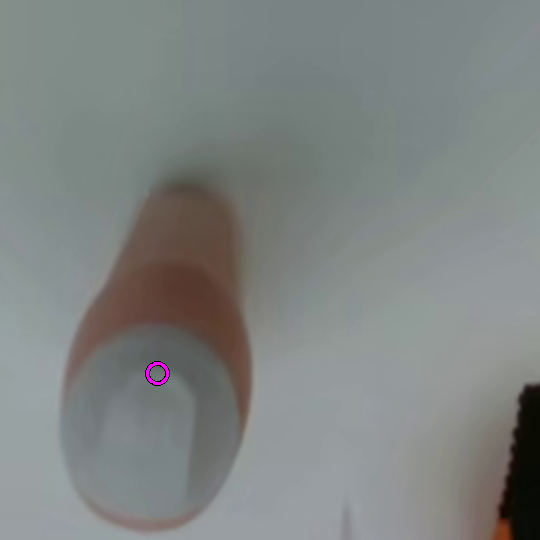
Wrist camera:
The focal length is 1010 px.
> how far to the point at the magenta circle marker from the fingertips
4.2 cm
